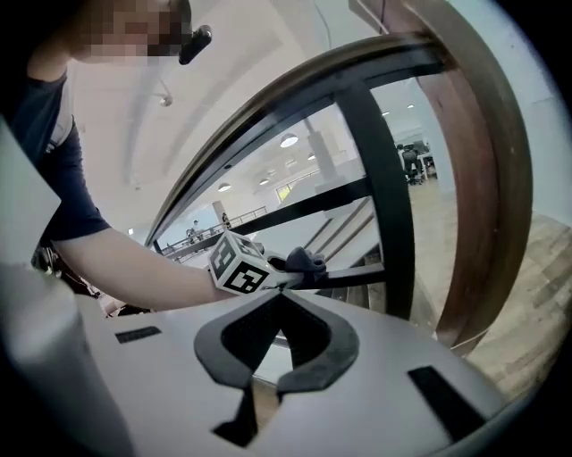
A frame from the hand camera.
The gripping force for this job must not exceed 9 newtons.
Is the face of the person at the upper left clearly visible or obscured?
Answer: The person's face is obscured by pixelation.
please estimate depth for the point at [326, 188]
Tell me briefly.
Answer: I'd say 209 mm.
Report the depth value at the point at [231, 241]. Tell me briefly.
Answer: That's 192 mm.
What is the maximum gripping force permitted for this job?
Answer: 9 newtons
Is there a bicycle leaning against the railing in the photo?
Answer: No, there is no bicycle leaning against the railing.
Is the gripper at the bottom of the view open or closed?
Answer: Closed, with tips together
Is the spot located at [304, 263] farther from the camera than the point at [407, 182], or is it the other way around? Tell me briefly.
Answer: The spot located at [304, 263] is the more distant one.
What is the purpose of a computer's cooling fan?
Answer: A cooling fan moves heat away from the computer's components to prevent them from overheating.
